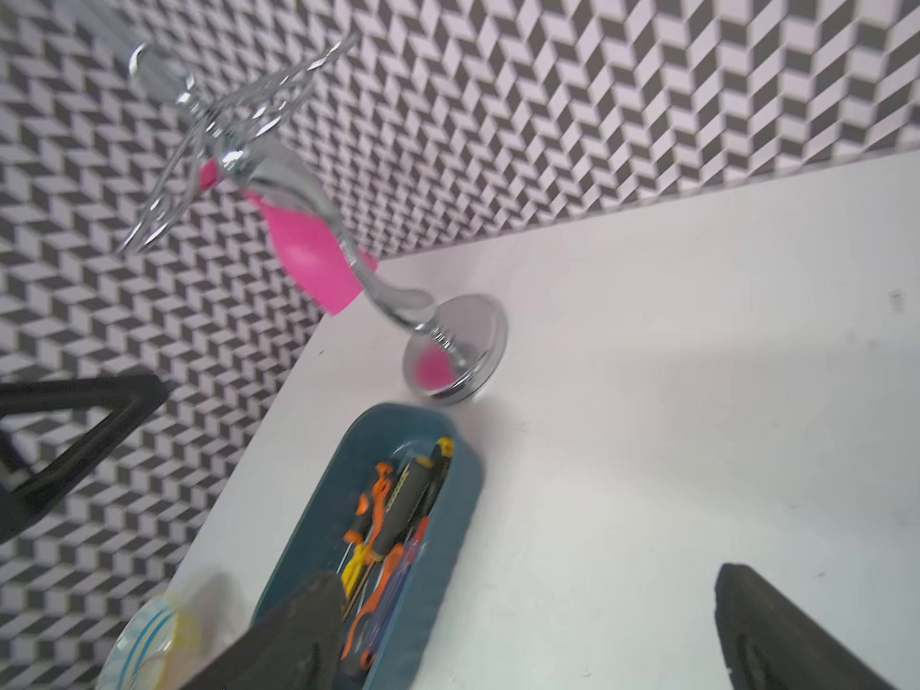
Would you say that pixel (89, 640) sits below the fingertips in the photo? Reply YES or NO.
YES
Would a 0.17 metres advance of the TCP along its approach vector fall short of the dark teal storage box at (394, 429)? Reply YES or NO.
YES
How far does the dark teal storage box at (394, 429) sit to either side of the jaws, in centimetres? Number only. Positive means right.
-12.9
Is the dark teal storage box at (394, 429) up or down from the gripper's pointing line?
down
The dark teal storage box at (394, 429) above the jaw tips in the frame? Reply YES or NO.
YES
